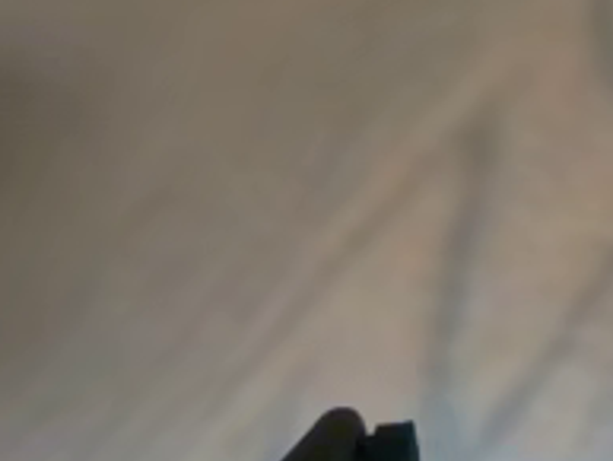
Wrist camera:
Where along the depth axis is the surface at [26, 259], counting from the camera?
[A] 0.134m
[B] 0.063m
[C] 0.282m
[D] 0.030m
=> [C] 0.282m
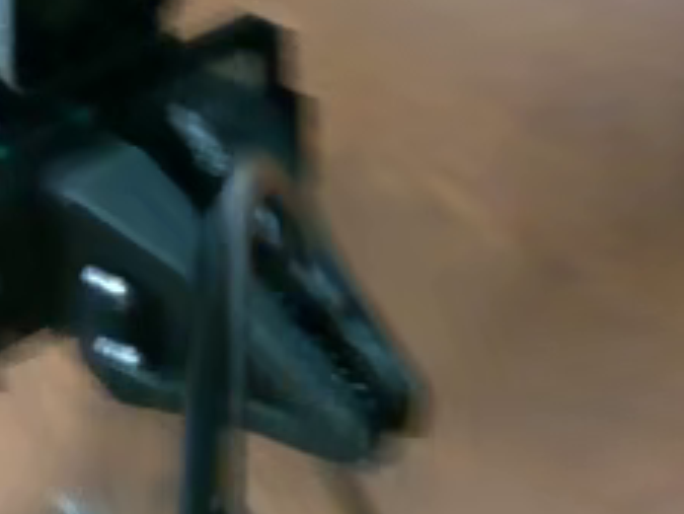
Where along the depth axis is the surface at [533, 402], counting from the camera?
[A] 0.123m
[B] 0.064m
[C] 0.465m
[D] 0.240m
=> [C] 0.465m
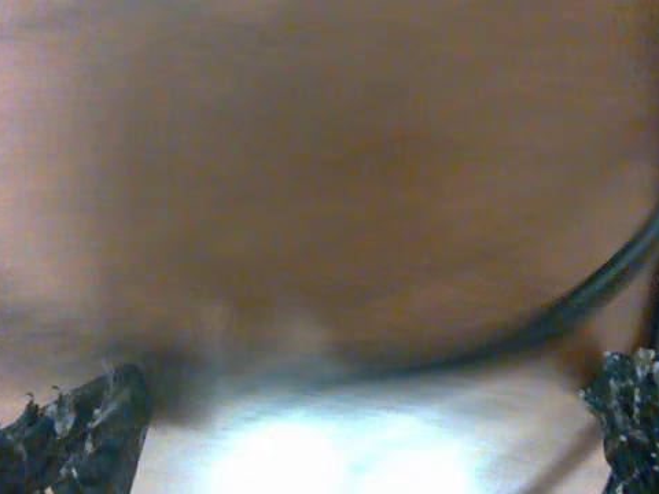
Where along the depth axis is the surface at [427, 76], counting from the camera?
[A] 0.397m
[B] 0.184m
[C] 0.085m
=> [C] 0.085m
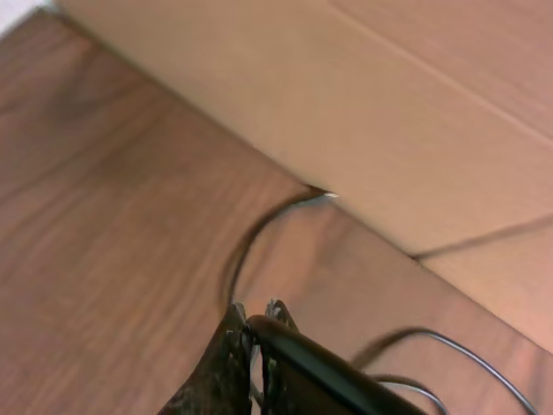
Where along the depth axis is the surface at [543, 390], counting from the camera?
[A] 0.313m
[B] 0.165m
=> [A] 0.313m
